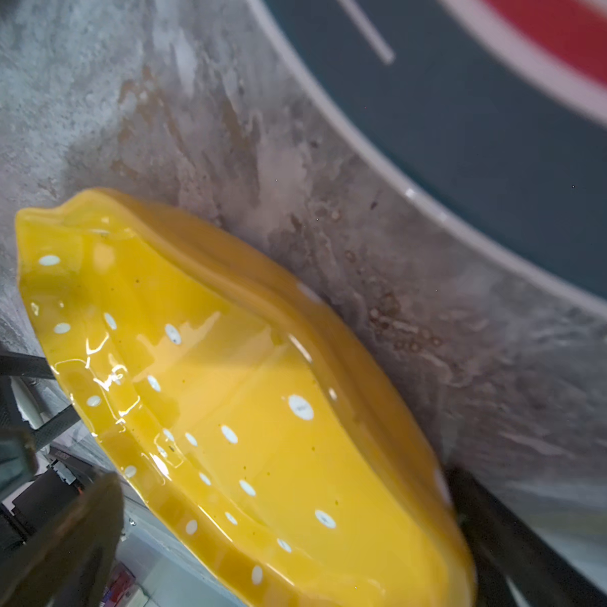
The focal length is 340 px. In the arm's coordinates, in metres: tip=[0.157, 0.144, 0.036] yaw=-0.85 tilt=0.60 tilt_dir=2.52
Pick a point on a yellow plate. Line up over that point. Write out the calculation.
Yellow plate: pixel (233, 397)
Going straight down, the gripper lands at: (324, 415)
Gap right in the picture: about -0.027 m
Gap up in the picture: about 0.005 m
Picture right, in the arm's axes = (cos(yaw), sin(yaw)) = (cos(-0.85), sin(-0.85)) = (0.660, -0.751)
Picture up, in the arm's axes = (-sin(yaw), cos(yaw)) = (0.751, 0.660)
Move = gap right * picture right + gap up * picture up = -0.027 * (0.660, -0.751) + 0.005 * (0.751, 0.660) = (-0.014, 0.024) m
Target = tip + move = (0.157, 0.144) + (-0.014, 0.024) = (0.143, 0.168) m
Distance to move = sqrt((-0.014)^2 + 0.024^2) = 0.028 m
Lined up before the move (within 0.02 m)? 0.028 >= 0.02, so no
